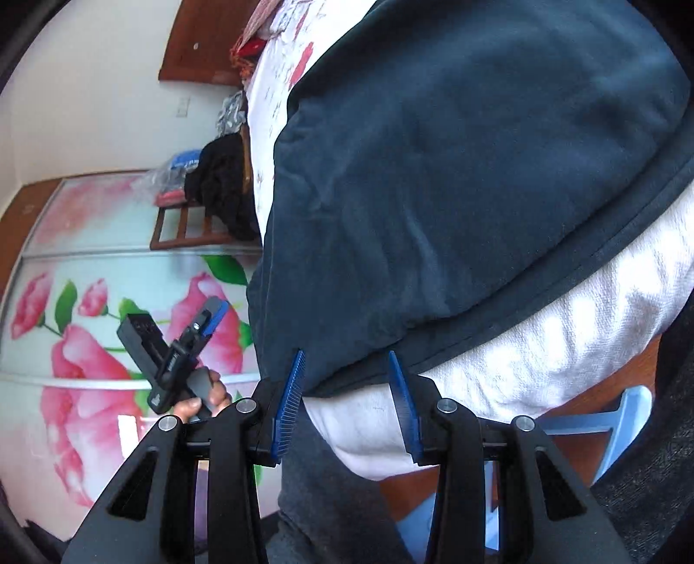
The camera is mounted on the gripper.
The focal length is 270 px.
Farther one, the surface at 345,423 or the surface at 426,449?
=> The farther one is the surface at 345,423.
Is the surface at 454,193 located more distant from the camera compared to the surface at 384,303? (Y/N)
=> N
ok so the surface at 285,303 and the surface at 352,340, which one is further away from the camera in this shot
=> Farther: the surface at 285,303
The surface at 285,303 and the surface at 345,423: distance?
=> 12.2 cm or so.
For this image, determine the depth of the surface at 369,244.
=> About 15.5 cm.
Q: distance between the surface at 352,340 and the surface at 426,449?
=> I'd say 11.2 cm.
